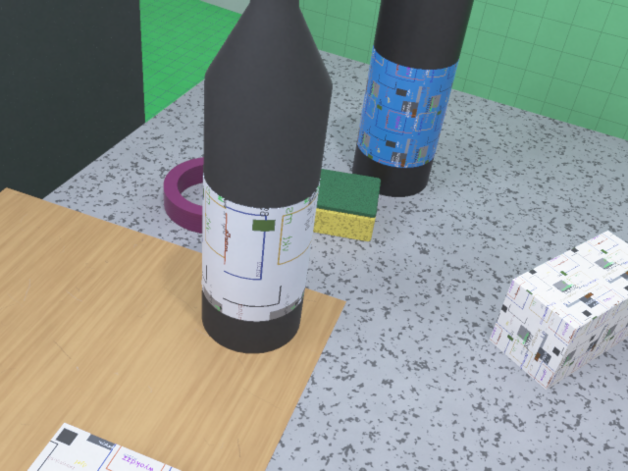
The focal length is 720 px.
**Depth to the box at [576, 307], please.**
roughly 58.6 cm

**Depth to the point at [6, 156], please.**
roughly 102.1 cm

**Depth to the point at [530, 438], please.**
roughly 57.7 cm

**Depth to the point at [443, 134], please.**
roughly 92.1 cm

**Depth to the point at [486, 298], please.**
roughly 69.6 cm

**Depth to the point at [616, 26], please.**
roughly 88.8 cm

